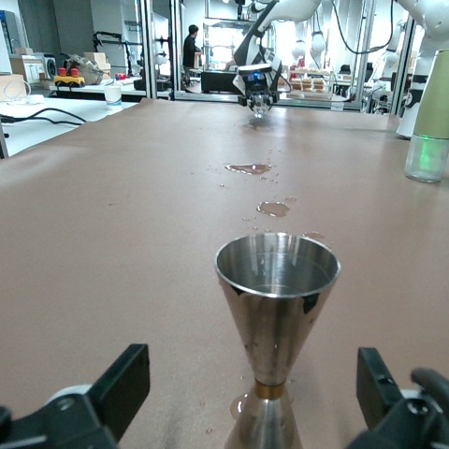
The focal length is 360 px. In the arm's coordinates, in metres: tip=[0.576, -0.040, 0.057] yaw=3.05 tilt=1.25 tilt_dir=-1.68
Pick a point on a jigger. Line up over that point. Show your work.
Jigger: pixel (275, 327)
Going straight down, the gripper lands at: (252, 386)
Error right in the image: about 0.009 m
Error up in the image: about -0.023 m (measured parallel to the ground, though from here the point appears above the landing spot)
Image right, in the arm's axes = (cos(yaw), sin(yaw)) = (cos(3.05), sin(3.05)) = (-0.996, 0.091)
Image up, in the arm's axes = (-sin(yaw), cos(yaw)) = (-0.091, -0.996)
Move = error right * image right + error up * image up = 0.009 * (-0.996, 0.091) + (-0.023) * (-0.091, -0.996) = (-0.007, 0.024) m
New position = tip + move = (0.576, -0.040) + (-0.007, 0.024) = (0.569, -0.016) m
Length of the move = sqrt((-0.007)^2 + 0.024^2) = 0.025 m
Lined up already (within 0.02 m)? 0.025 >= 0.02, so no
